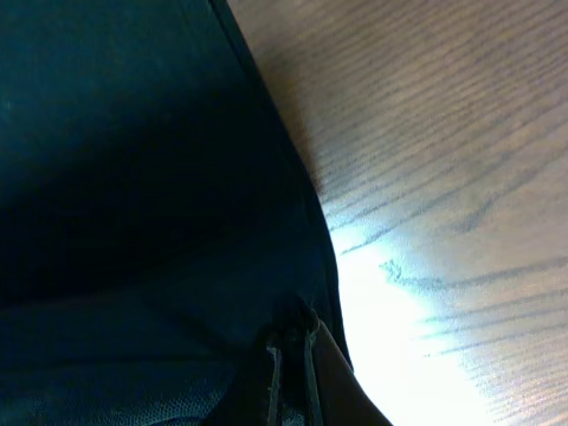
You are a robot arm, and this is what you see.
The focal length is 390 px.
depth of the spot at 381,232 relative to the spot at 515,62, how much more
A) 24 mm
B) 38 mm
B
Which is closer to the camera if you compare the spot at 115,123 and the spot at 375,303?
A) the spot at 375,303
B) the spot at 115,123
B
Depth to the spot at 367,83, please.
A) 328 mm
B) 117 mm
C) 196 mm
C
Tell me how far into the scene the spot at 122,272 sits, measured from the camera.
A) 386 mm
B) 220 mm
B
